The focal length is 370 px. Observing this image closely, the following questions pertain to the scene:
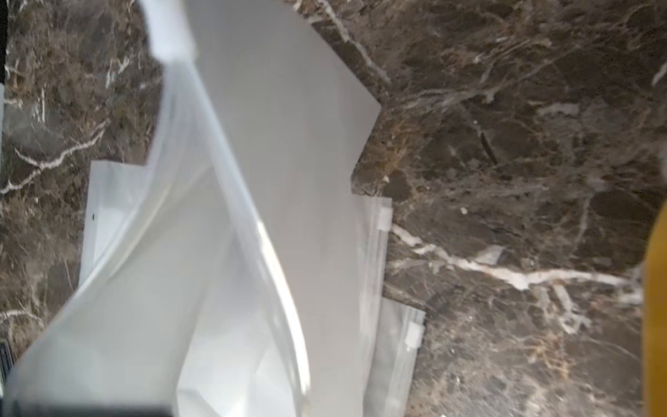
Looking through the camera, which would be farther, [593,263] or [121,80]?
[121,80]

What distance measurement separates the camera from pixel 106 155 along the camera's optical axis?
1.207ft

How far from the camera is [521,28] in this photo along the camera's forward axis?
0.191 meters

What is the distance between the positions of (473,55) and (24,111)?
0.547m

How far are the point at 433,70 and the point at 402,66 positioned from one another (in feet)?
0.059

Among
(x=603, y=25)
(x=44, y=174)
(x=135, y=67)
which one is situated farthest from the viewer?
(x=44, y=174)

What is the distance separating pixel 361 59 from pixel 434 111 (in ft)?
0.188

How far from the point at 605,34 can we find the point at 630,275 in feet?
0.316

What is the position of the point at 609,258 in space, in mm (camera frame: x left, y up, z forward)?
(-116, -20, 163)

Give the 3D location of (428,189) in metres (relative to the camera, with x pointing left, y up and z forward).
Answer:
(-0.050, 0.008, 0.204)

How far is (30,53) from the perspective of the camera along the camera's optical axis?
0.476m

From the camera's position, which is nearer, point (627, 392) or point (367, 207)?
point (627, 392)

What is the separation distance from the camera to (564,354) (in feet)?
0.545

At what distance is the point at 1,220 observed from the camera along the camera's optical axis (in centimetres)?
49.1

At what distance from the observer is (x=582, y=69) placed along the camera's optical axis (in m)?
0.176

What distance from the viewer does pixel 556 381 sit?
0.545 feet

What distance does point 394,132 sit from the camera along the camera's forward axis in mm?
217

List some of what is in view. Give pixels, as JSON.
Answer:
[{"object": "white zipper slider", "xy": [165, 14]}]
